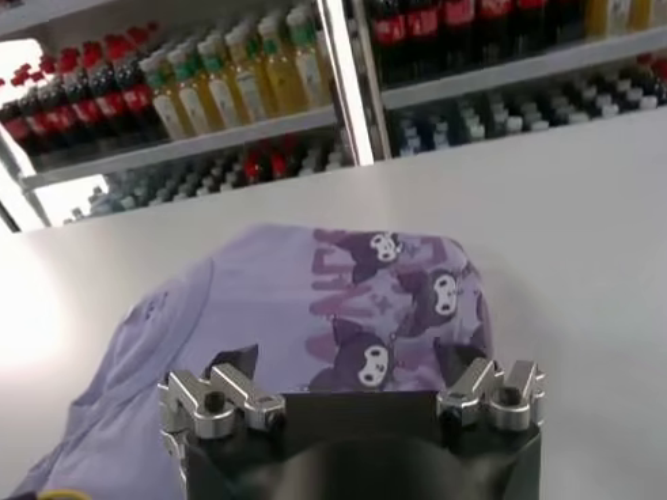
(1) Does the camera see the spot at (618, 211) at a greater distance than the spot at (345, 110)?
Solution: No
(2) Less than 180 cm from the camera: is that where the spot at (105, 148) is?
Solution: Yes
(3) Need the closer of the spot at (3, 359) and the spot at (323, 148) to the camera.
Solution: The spot at (3, 359)
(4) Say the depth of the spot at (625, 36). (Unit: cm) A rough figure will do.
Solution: About 88 cm
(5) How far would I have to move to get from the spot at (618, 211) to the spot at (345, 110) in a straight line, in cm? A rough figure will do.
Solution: About 66 cm
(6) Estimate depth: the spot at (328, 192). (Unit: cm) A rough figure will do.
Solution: About 49 cm
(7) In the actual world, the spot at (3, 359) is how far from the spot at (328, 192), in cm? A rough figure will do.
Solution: About 34 cm
